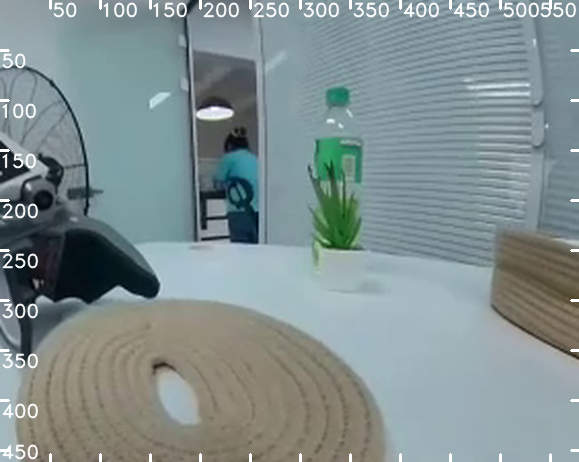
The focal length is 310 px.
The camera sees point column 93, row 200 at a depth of 173.3 cm.
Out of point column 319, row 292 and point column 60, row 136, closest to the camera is point column 319, row 292.
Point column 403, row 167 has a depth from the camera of 101.0 cm.
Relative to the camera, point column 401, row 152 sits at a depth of 101.0 cm.
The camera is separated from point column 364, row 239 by 113.3 cm.
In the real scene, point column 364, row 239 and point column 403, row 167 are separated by 27.0 cm, point to point.
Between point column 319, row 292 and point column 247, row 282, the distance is 8.3 cm.
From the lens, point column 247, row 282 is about 35.5 cm away.
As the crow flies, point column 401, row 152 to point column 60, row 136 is 179.2 cm.
